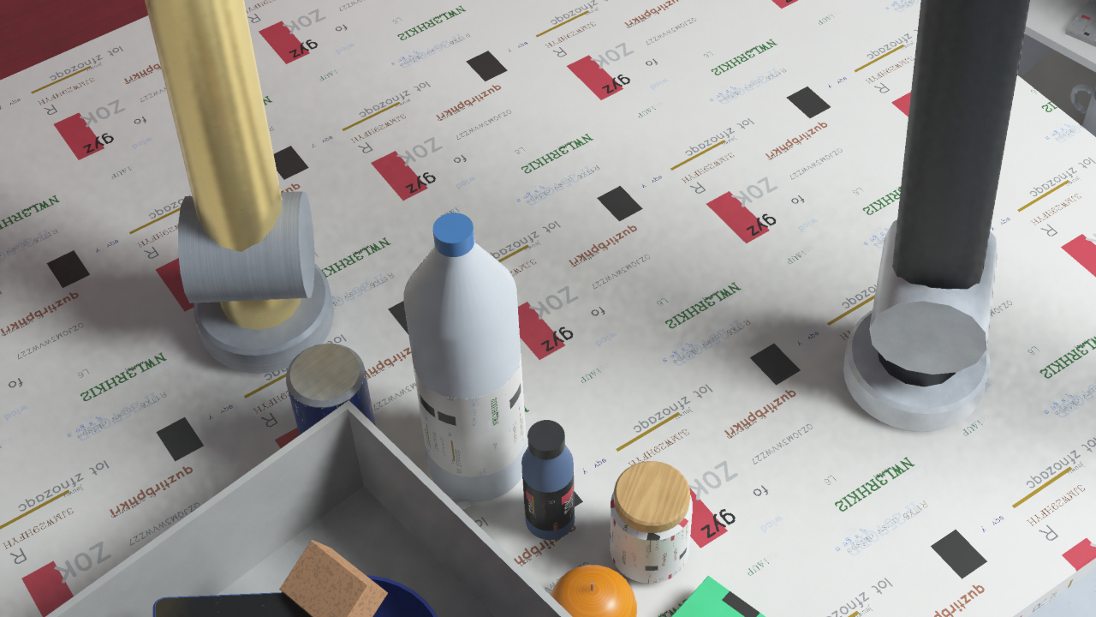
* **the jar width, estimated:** 6 cm.
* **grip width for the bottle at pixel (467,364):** 9 cm.
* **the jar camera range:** 131 cm.
